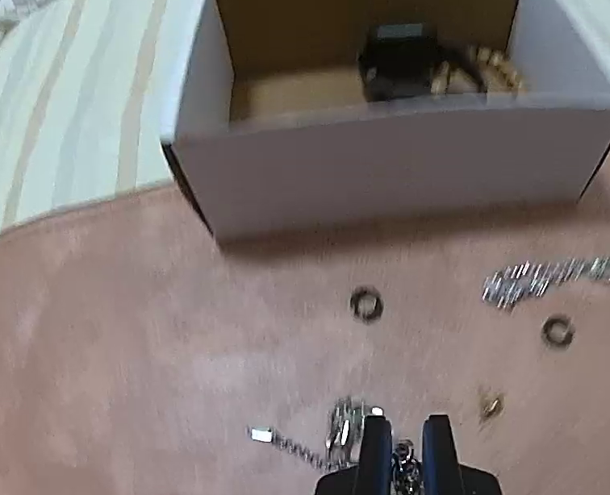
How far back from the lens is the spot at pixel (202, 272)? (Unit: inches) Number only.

8.9

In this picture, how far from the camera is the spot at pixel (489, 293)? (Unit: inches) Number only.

8.0

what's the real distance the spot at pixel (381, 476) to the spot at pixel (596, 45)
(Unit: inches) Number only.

7.9

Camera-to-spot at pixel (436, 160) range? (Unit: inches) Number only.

7.6

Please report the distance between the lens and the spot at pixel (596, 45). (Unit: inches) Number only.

7.1

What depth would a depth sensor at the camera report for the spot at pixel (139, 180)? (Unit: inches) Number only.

10.3

